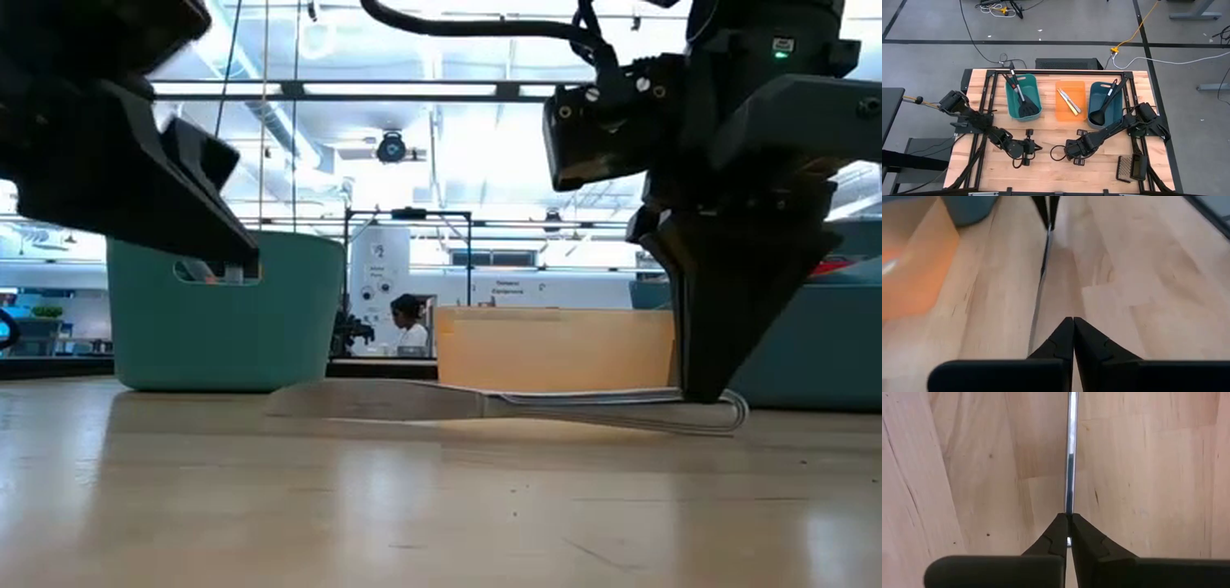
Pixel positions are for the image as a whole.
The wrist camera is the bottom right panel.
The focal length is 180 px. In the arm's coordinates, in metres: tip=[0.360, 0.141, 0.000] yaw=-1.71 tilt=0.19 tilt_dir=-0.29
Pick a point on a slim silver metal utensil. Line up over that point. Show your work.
Slim silver metal utensil: at (1071, 452)
Going straight down, the gripper lands at: (1070, 518)
Offset right in the picture ~ -0.001 m
Offset up in the picture ~ 0.042 m
Picture right, in the arm's axes = (cos(yaw), sin(yaw)) = (cos(-1.71), sin(-1.71)) = (-0.139, -0.990)
Picture up, in the arm's axes = (-sin(yaw), cos(yaw)) = (0.990, -0.139)
Move = offset right * picture right + offset up * picture up = -0.001 * (-0.139, -0.990) + 0.042 * (0.990, -0.139) = (0.042, -0.005) m
Goal = tip + move = (0.360, 0.141) + (0.042, -0.005) = (0.402, 0.136) m
Length of the move = sqrt(0.042**2 + (-0.005)**2) = 0.042 m
Lined up before moving (within 0.02 m)? 0.042 >= 0.02, so no
